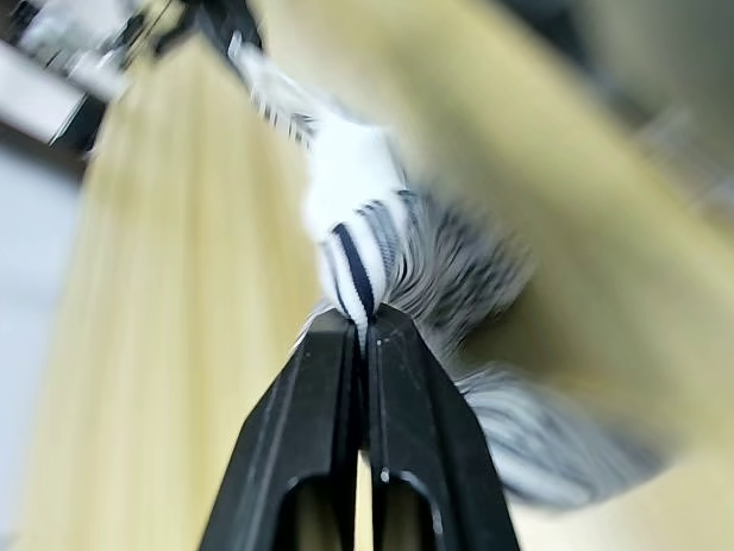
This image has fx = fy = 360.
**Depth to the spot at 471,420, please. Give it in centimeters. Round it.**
6

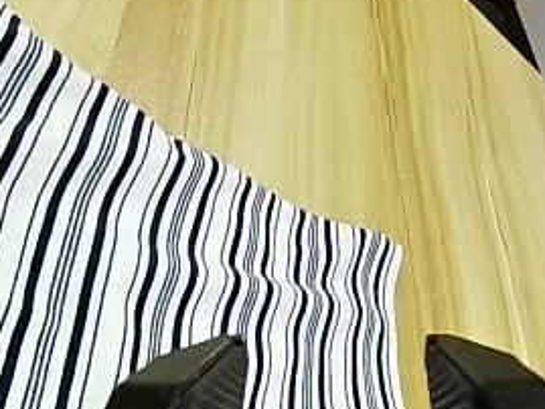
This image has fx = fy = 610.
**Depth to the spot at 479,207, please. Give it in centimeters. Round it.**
44

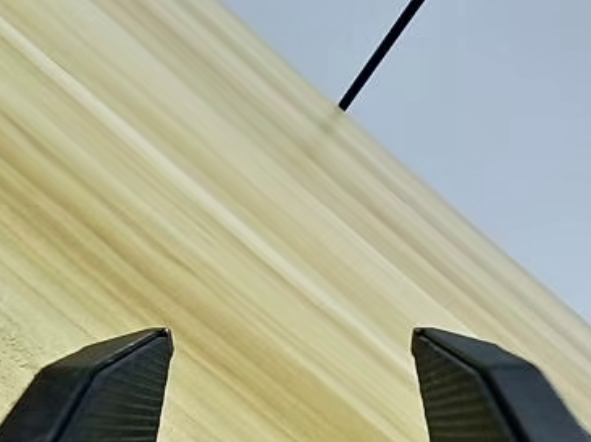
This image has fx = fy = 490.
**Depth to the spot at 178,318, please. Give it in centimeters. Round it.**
20

